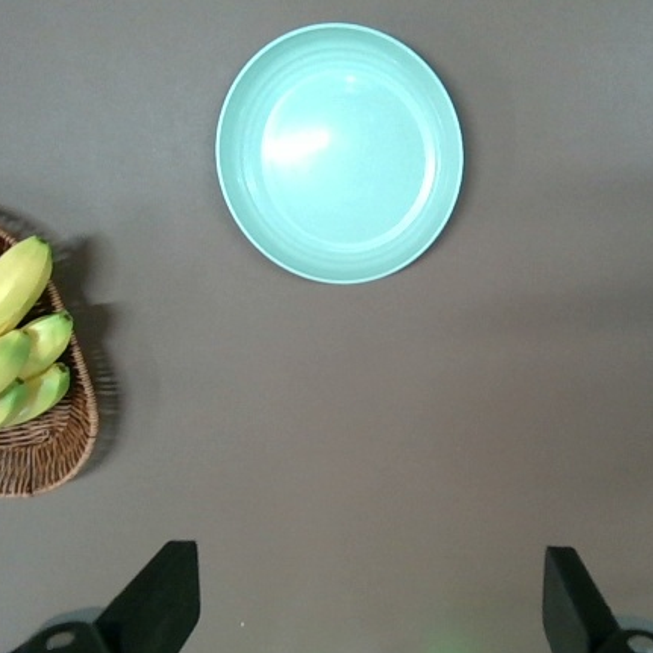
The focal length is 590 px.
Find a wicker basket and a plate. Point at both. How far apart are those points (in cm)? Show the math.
Wicker basket: at (21, 461), depth ≈ 57.6 cm
Plate: at (341, 158), depth ≈ 49.0 cm
Difference across the image ≈ 42.4 cm
Depth difference = 57.6 − 49.0 = 8.6 cm
Straight-line distance = √(difference across the image² + depth difference²) = √(42.4² + 8.6²) = 43.3 cm
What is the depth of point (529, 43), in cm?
46.3
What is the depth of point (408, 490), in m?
0.597
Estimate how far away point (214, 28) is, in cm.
46.2
